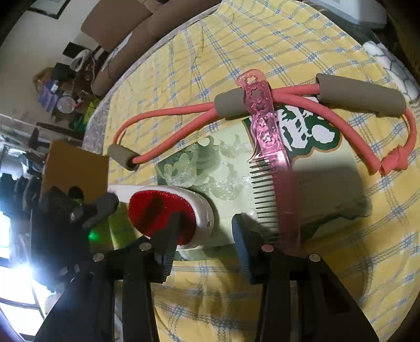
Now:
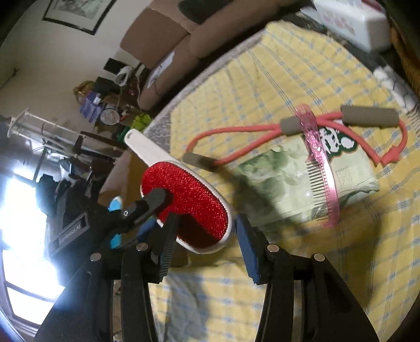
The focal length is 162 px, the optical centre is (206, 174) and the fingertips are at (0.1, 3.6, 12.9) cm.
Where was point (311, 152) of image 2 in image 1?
[258, 146]
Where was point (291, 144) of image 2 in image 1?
[227, 134]
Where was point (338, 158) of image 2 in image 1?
[305, 159]
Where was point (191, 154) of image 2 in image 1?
[117, 146]
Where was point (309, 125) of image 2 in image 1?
[260, 101]
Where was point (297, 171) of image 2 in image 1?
[233, 178]
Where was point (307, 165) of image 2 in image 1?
[251, 168]
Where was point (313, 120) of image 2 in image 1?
[268, 94]
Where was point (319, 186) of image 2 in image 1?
[268, 206]
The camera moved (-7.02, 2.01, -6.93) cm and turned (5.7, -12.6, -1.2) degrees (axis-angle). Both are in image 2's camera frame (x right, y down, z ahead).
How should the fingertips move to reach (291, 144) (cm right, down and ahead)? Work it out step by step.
Same point in image 1: (227, 134)
Lens distortion: too large to triangulate
Depth: about 20.6 cm
Right of the camera: about 12.2 cm
Down from the camera: about -4.3 cm
Offset = (right, down, depth) - fingertips = (12.2, -4.3, 20.6) - (0.1, 3.6, 12.9) = (12.1, -7.9, 7.7) cm
Is that point where the fingertips would close? no
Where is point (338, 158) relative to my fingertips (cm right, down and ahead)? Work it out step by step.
Same point in image 1: (305, 159)
Lens distortion: too large to triangulate
Depth: about 15.4 cm
Right of the camera: about 16.8 cm
Down from the camera: about -2.1 cm
Offset = (right, down, depth) - fingertips = (16.8, -2.1, 15.4) - (0.1, 3.6, 12.9) = (16.7, -5.7, 2.5) cm
Is that point where the fingertips would close? no
